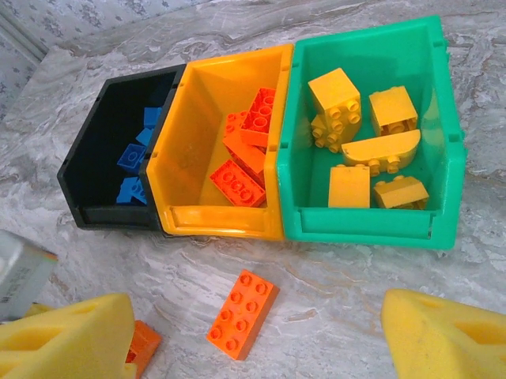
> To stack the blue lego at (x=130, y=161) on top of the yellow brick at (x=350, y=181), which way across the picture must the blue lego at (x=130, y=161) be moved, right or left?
right
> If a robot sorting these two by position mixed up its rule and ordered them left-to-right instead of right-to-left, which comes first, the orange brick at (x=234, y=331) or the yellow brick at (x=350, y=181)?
the orange brick
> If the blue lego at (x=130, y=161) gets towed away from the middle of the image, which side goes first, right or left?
left
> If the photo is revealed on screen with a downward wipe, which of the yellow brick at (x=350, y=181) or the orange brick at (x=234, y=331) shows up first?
the yellow brick
